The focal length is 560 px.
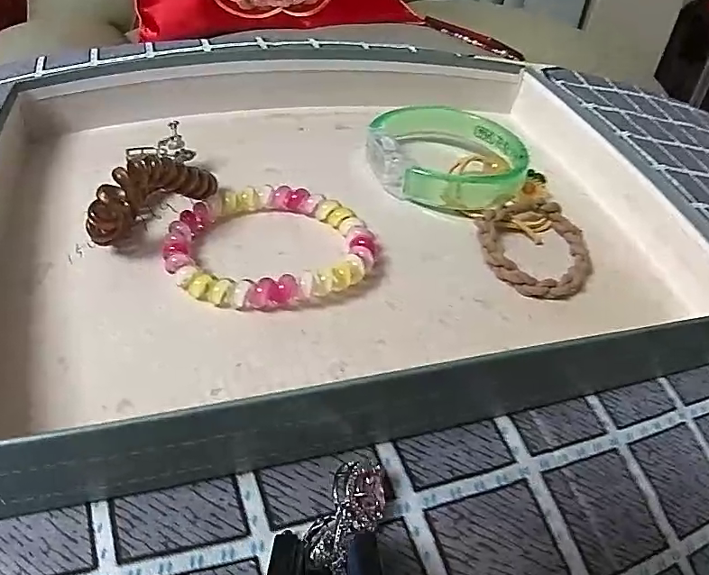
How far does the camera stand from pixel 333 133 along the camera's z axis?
0.27 m

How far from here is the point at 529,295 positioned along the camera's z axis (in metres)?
0.20

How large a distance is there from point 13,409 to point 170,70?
188 mm

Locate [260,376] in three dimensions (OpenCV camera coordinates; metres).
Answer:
(-0.027, 0.025, 0.156)

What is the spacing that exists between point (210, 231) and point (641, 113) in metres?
0.41

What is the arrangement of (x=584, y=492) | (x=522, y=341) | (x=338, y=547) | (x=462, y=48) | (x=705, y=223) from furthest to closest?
(x=462, y=48), (x=705, y=223), (x=522, y=341), (x=584, y=492), (x=338, y=547)

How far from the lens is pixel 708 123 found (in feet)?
1.59

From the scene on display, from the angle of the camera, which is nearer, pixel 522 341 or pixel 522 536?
pixel 522 536

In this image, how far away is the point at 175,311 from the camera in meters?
0.17

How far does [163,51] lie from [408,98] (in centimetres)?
17.6

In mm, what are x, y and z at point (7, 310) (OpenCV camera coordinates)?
(-113, 2, 158)

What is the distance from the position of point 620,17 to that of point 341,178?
3.526ft

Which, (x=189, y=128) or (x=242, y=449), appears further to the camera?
(x=189, y=128)

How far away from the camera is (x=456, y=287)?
7.77 inches

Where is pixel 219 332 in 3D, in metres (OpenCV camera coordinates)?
(-0.041, 0.013, 0.165)

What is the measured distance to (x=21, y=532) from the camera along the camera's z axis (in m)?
0.11

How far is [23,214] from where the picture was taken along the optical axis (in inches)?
7.75

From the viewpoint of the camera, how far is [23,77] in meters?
0.32

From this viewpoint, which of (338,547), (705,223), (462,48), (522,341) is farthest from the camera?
(462,48)

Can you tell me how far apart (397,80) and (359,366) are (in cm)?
20.0

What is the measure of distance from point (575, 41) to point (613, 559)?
34.82 inches

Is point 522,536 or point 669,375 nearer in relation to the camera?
point 522,536

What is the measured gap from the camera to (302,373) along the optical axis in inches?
6.26
